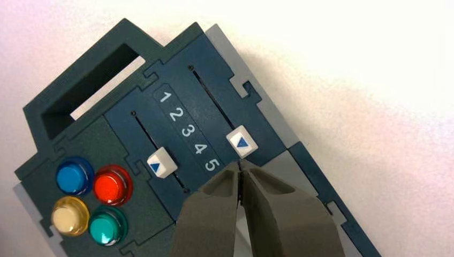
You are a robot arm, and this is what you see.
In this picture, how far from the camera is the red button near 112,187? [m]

0.169 m

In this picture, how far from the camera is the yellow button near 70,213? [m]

0.178 m

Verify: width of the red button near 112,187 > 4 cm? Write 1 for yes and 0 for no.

0

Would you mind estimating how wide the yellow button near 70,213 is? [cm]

2.7 cm

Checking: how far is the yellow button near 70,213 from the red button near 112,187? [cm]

4.6 cm

